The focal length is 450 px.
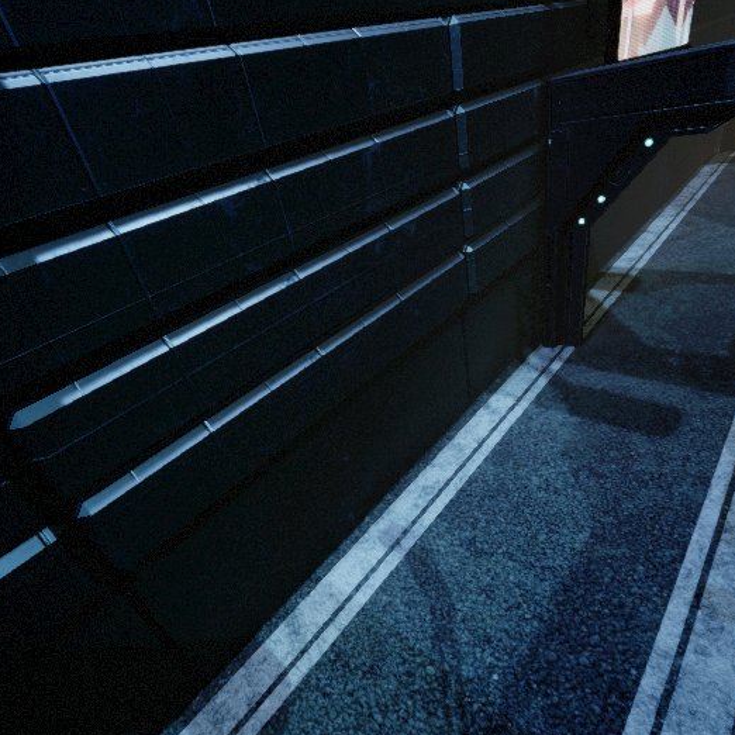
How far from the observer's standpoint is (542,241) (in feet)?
30.7

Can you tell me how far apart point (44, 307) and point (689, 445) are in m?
8.20

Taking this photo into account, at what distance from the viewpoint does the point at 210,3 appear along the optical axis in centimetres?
361

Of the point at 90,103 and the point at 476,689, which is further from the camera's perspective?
the point at 476,689

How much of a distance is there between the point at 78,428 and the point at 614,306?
11.2 meters

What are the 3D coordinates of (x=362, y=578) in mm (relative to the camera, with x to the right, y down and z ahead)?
(-78, 2834, 5971)

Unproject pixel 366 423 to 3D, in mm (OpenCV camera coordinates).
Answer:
(-24, 789, 6304)

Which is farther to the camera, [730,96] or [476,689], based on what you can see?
[730,96]

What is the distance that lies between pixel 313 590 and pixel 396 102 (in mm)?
6082

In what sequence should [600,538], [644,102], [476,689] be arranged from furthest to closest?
[644,102]
[600,538]
[476,689]

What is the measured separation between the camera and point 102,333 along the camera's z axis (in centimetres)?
330

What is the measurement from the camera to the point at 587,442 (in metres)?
7.34

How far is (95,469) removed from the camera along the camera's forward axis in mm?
3455

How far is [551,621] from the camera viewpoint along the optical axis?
5105mm

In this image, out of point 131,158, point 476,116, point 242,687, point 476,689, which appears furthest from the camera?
point 476,116

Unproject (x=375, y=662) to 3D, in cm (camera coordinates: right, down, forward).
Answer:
(8, 336, 503)

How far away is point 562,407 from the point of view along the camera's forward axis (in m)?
8.17

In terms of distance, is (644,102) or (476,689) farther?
(644,102)

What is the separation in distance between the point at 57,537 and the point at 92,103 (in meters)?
3.14

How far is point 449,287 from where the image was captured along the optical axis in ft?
22.1

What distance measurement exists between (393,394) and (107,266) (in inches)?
167

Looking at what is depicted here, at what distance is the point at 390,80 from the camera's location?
4962mm

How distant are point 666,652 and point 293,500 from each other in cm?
427
